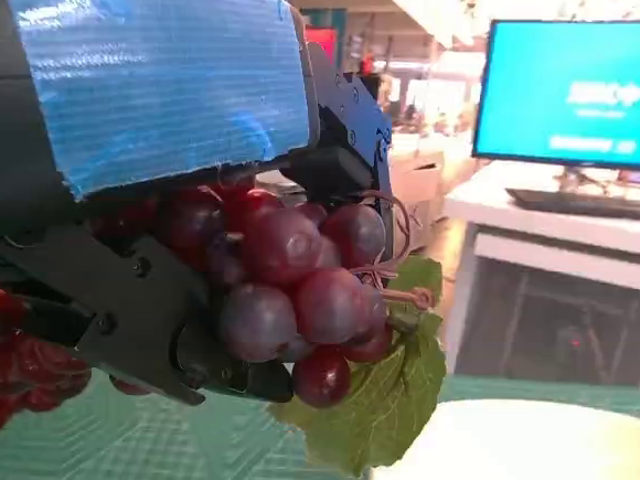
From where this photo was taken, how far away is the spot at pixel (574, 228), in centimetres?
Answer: 103.9 centimetres
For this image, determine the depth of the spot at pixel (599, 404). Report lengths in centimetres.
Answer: 38.8 centimetres
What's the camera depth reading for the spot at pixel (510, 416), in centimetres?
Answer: 27.3 centimetres
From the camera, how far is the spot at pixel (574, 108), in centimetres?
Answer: 112.0 centimetres
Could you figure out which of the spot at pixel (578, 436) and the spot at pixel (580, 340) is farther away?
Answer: the spot at pixel (580, 340)
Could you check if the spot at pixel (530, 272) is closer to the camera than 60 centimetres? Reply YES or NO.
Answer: NO
